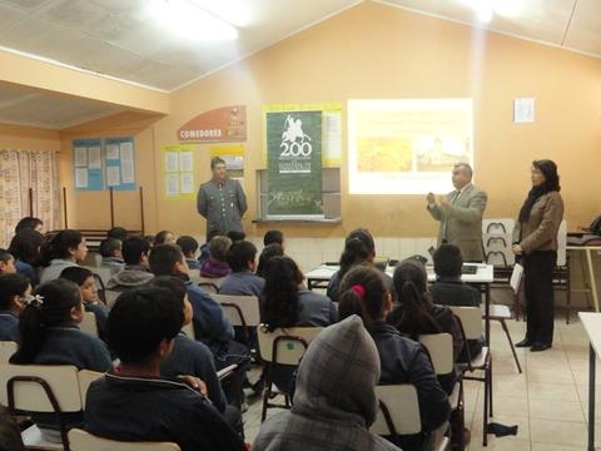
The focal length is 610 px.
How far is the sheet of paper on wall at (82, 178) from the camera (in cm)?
757.0
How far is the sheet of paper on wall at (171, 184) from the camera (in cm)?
716.0
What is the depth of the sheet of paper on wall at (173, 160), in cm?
714.1
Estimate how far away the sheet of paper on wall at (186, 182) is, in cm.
710.2
